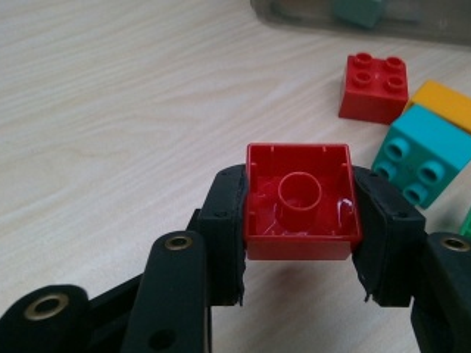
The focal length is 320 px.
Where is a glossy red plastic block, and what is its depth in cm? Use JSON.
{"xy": [300, 216], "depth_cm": 9.1}
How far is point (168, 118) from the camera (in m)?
0.176
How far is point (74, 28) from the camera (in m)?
0.223
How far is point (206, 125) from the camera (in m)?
0.173
